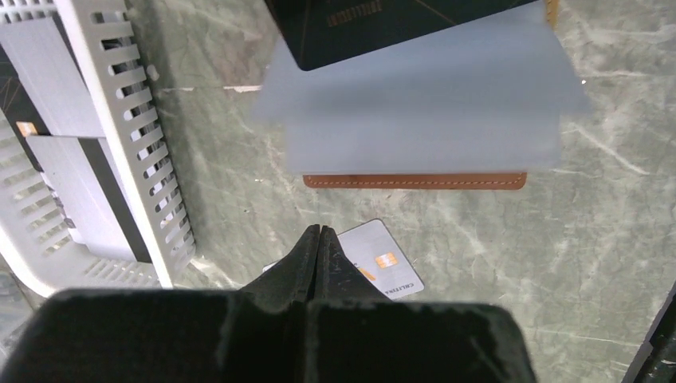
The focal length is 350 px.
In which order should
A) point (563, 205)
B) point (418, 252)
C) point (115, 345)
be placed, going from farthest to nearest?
point (418, 252)
point (563, 205)
point (115, 345)

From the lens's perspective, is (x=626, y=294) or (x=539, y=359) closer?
(x=626, y=294)

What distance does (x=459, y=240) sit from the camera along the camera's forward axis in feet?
0.589

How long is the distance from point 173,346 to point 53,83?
0.192 m

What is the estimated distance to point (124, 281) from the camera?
0.228 metres

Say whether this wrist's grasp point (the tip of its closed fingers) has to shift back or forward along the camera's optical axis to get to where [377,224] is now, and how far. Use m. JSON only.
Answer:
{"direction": "forward", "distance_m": 0.035}

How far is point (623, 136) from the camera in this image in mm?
141

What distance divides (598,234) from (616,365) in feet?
0.318

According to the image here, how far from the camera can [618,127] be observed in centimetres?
13.9

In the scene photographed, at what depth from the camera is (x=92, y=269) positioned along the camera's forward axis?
22.2 cm

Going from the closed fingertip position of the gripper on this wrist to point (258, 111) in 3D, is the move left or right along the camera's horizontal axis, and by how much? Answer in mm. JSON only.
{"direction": "left", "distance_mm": 32}

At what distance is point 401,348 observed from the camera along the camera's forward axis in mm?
31

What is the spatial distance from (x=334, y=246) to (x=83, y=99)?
0.145 m

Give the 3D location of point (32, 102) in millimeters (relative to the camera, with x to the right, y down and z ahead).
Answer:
(-155, -46, 173)

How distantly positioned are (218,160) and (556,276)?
190 mm

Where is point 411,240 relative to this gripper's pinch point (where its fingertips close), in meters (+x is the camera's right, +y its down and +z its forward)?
(0.046, 0.008, 0.036)

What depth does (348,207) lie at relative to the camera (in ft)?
0.601

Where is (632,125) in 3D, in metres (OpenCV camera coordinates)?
(0.120, -0.028, 0.138)

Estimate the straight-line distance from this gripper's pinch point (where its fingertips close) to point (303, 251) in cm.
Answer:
4.0

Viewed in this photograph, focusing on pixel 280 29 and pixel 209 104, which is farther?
pixel 209 104

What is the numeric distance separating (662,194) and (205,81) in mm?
213

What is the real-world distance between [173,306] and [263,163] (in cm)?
15.1

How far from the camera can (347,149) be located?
0.127 metres

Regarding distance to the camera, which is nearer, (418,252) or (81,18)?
(81,18)

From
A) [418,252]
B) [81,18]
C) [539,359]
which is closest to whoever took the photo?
[81,18]

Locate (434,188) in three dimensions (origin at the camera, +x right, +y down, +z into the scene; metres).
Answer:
(0.047, -0.002, 0.167)

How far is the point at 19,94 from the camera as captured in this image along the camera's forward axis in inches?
6.79
